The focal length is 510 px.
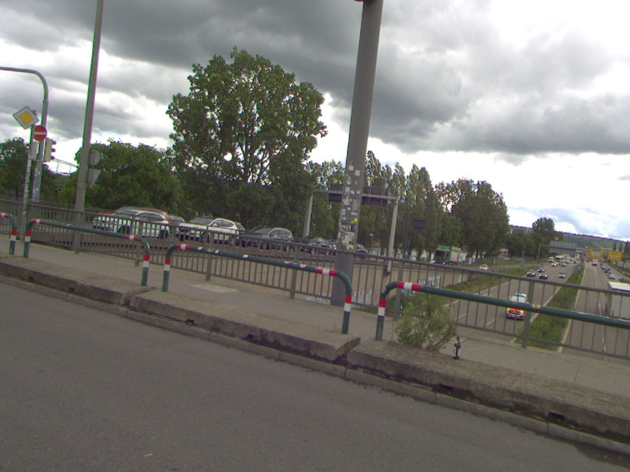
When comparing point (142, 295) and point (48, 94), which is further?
point (48, 94)

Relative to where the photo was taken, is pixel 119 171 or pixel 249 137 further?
pixel 249 137

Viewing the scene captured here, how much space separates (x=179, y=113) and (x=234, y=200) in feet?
33.0

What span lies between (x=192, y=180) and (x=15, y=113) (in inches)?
1592

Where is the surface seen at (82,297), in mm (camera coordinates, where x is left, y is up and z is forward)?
(3363, -864, 7787)

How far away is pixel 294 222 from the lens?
2539 inches

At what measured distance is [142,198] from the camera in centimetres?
4019

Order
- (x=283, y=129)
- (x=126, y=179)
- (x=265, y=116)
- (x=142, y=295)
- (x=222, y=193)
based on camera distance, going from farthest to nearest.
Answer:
(x=222, y=193), (x=283, y=129), (x=265, y=116), (x=126, y=179), (x=142, y=295)

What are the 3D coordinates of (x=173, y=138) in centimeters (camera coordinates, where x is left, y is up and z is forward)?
(1420, 947, 5318)

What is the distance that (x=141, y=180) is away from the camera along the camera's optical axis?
40.5 metres

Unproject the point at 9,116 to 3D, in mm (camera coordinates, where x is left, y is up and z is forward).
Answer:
(7466, 2839, 13340)

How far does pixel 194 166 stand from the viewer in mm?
54632

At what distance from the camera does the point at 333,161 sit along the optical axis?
258 feet

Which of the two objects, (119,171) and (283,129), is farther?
(283,129)

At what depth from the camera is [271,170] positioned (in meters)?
51.2

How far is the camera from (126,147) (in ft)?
140

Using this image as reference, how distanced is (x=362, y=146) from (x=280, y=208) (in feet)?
145

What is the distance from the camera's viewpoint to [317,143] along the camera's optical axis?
56.7 m

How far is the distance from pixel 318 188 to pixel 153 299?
6066 cm

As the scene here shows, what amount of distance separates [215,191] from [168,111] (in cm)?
982

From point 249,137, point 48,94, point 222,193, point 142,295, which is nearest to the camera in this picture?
point 142,295

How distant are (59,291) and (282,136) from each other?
44747 mm

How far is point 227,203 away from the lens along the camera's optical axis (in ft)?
165
